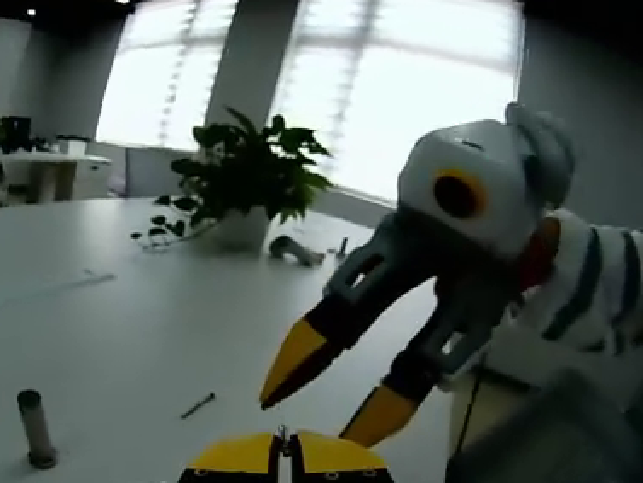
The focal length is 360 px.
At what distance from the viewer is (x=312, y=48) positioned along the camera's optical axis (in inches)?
102.31

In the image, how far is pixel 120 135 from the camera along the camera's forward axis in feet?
11.434

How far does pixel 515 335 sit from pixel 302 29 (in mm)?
2792

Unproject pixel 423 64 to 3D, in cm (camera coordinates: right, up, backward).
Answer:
(76.2, 128.4, -232.7)

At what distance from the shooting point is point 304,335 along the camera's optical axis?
0.179 meters

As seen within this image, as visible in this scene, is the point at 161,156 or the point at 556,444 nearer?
the point at 556,444

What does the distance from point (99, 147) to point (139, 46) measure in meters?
1.279

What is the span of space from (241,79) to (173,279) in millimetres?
2612

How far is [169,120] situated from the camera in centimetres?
320.9

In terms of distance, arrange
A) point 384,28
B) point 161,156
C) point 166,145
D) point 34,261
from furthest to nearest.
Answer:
point 166,145 > point 384,28 > point 161,156 > point 34,261

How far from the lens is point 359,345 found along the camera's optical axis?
0.545 meters

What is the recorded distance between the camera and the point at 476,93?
2222mm

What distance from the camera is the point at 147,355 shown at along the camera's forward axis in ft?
1.200

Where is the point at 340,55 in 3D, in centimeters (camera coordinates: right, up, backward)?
(17.7, 143.1, -252.7)

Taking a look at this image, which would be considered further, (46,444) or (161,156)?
(161,156)

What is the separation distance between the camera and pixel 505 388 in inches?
83.63

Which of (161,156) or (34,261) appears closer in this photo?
(34,261)

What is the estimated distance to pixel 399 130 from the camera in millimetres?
2442

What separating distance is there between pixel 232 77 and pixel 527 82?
2300mm

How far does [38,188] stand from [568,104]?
4.523 metres

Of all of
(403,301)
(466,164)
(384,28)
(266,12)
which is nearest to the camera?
(466,164)

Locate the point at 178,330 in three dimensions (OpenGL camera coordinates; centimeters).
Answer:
(-18.8, -11.6, -44.1)

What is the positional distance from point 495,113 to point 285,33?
1.713m
